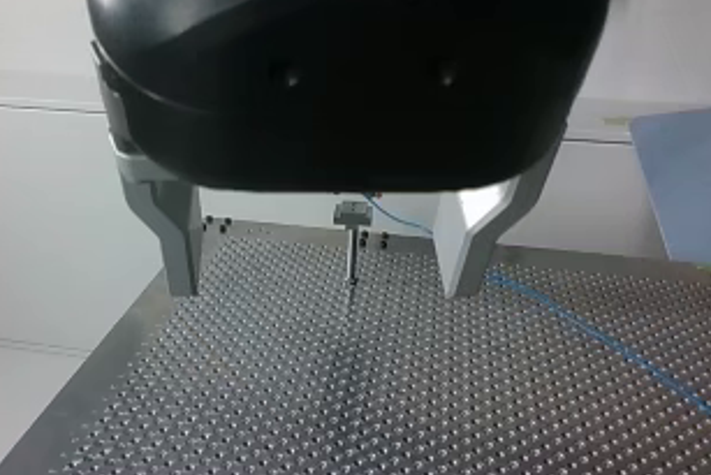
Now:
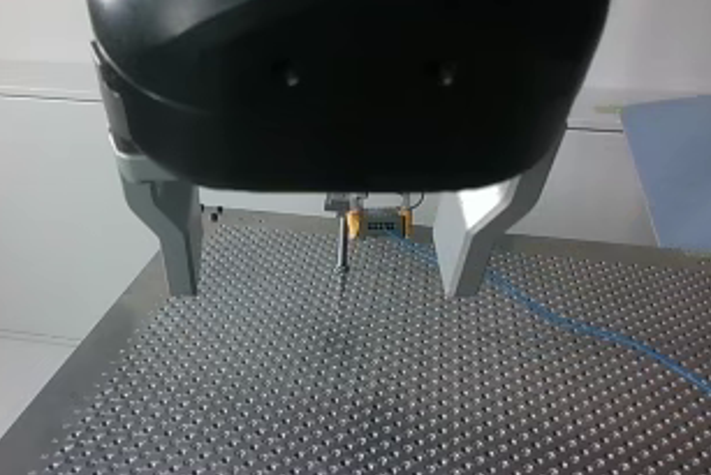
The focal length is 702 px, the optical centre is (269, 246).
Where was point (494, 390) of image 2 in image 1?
[505, 406]
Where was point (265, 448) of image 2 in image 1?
[274, 464]
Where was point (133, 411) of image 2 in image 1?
[141, 425]
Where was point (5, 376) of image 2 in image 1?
[13, 387]
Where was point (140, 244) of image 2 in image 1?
[147, 255]
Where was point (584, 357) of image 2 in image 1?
[596, 372]
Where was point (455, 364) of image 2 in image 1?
[465, 379]
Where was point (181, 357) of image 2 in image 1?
[190, 371]
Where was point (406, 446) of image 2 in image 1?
[416, 462]
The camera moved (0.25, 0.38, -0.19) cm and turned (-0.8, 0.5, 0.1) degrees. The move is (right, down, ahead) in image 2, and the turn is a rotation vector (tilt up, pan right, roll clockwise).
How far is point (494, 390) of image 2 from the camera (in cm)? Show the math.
Match in image 1: (505, 406)
Lens distortion: small
With the camera's turn undone = (505, 406) rotated by (0.8, -0.5, -0.1) degrees = (498, 395)
Disparity in y = 395 - 390 = 5 px, too small to triangulate
Depth ~ 69.0 cm
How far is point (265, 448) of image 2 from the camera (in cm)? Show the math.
Match in image 1: (274, 464)
Lens distortion: small
With the camera's turn undone = (274, 464) rotated by (0.8, -0.5, -0.1) degrees = (268, 453)
Disparity in y = 453 - 448 = 5 px, too small to triangulate
Depth ~ 61.6 cm
